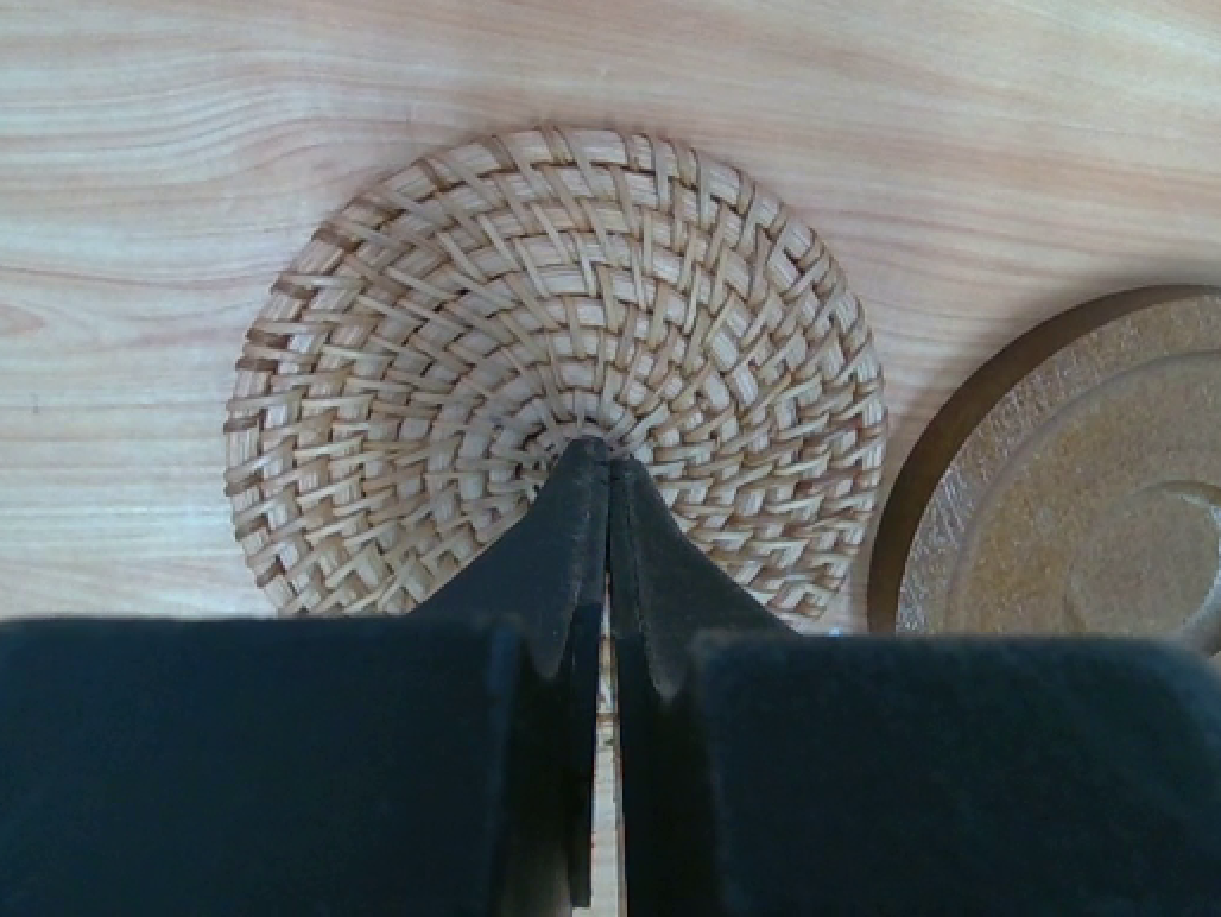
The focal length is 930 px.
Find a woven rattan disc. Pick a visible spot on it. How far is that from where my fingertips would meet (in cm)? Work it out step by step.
Where the fingertips would meet: at (606, 471), depth: about 14.9 cm
Woven rattan disc: at (540, 288), depth: about 14.3 cm
Ahead = object depth - fingertip depth = 14.3 - 14.9 = -0.6 cm
Right of the fingertips: about -1.0 cm
Down from the fingertips: about -2.9 cm
Distance = sqrt(ahead^2 + right^2 + down^2) = sqrt((-0.6)^2 + (-1.0)^2 + (-2.9)^2) = 3.1 cm
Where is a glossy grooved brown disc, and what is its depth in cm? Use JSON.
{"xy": [1143, 471], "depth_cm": 16.3}
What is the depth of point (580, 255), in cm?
14.2
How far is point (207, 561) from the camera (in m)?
0.151
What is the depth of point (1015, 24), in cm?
14.9
